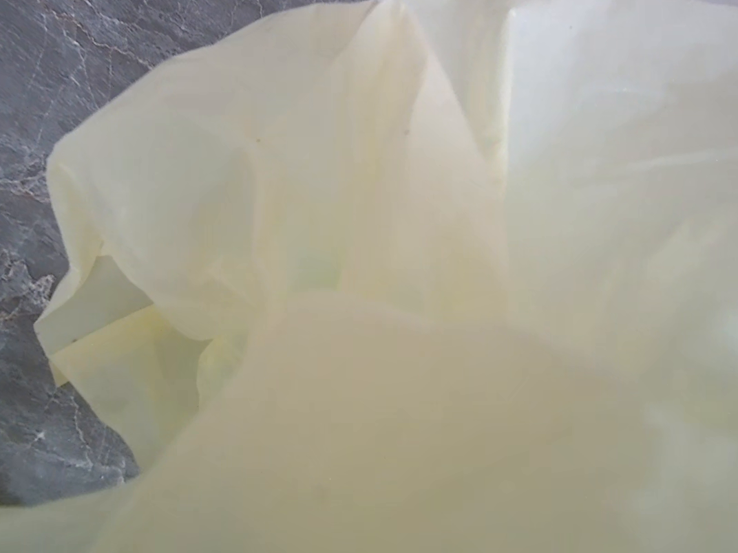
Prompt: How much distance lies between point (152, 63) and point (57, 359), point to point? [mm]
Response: 102

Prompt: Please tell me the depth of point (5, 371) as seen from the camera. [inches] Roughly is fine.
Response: 5

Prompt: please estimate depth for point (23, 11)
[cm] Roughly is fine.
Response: 13

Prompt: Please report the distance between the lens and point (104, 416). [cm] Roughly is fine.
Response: 13

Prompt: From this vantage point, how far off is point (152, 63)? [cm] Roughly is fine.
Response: 15

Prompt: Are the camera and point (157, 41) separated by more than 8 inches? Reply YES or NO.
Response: NO.

